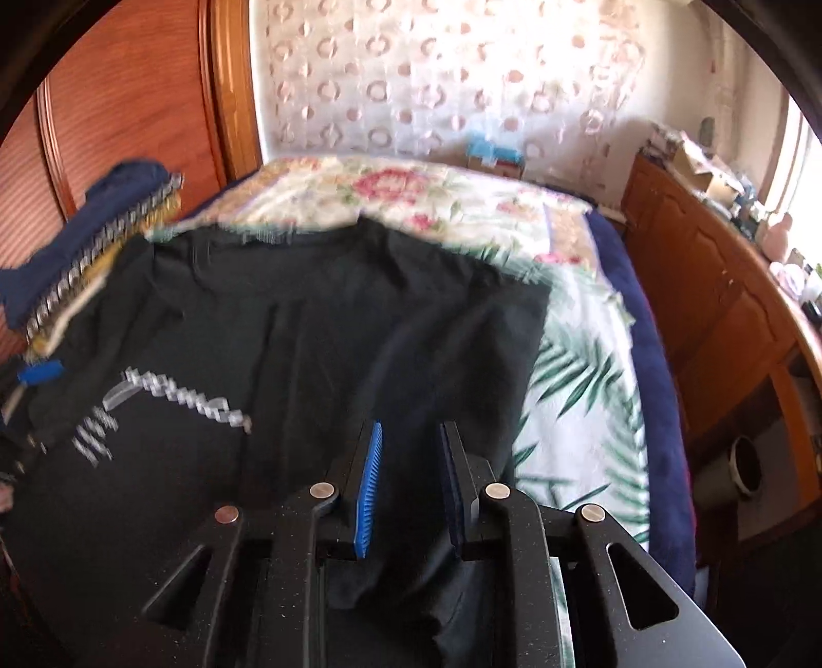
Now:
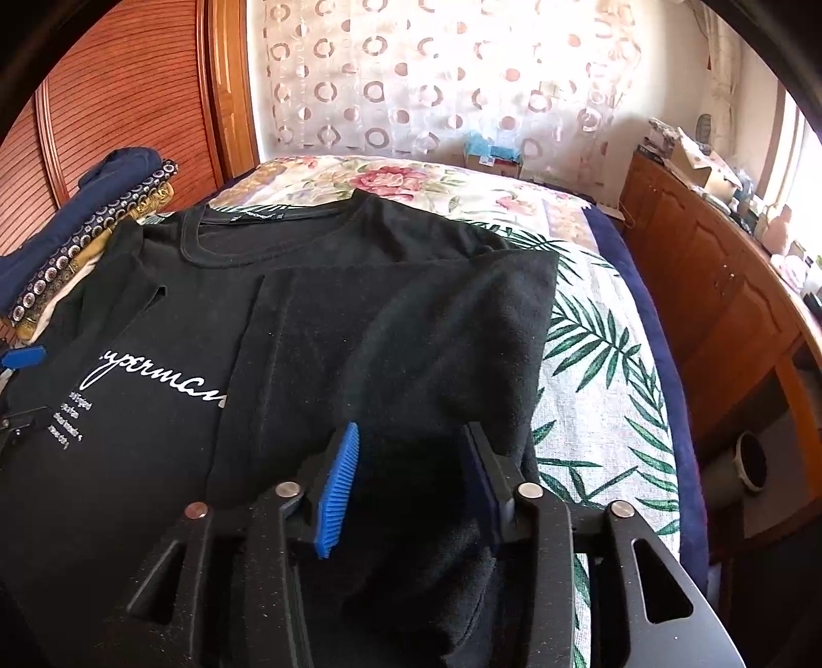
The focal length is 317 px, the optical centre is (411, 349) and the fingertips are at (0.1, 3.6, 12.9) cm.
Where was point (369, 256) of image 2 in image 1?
[374, 282]
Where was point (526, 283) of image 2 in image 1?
[517, 316]
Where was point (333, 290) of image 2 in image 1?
[343, 320]
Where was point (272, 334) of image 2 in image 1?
[289, 361]
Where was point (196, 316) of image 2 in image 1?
[215, 339]
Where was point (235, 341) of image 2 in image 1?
[254, 366]
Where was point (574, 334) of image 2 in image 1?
[560, 363]
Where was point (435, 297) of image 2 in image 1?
[435, 329]
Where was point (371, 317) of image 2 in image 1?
[378, 346]
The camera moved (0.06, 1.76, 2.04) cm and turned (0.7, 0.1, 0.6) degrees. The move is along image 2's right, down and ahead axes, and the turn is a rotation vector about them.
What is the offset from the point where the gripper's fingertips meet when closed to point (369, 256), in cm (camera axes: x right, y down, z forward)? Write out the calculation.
Same point in image 1: (374, 282)
Lens distortion: too large to triangulate
Depth by eye ≈ 18.9 cm
Right of the camera ≈ -2.6 cm
Down from the camera ≈ -5.7 cm
Offset = (right, down, depth) − fingertips = (-2.6, -5.7, 18.9) − (0.1, 3.6, 12.9) = (-2.7, -9.3, 6.0) cm
If I closed now, would that point be between the fingertips? no
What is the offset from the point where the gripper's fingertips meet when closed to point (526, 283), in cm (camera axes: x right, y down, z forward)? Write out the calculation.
Same point in image 1: (517, 316)
Lens distortion: small
Without the rotation = (517, 316) rotated by (-0.7, -0.1, -0.6) degrees = (516, 319)
Shift in y = 319 − 283 = 36 px
Pixels from centre = 319 − 349 = -30 px
Depth = (focal length × move down − pixels from centre × move ahead) ÷ shift = (317 × 1.76 − (-30) × 2.04) ÷ 36 = (557.92 − (-61.2)) ÷ 36 = 619.12 ÷ 36 = 17.2 cm
Right of the camera ≈ 6.7 cm
Down from the camera ≈ -3.8 cm
Offset = (right, down, depth) − fingertips = (6.7, -3.8, 17.2) − (0.1, 3.6, 12.9) = (6.6, -7.4, 4.3) cm
If I closed now, would that point be between the fingertips? no
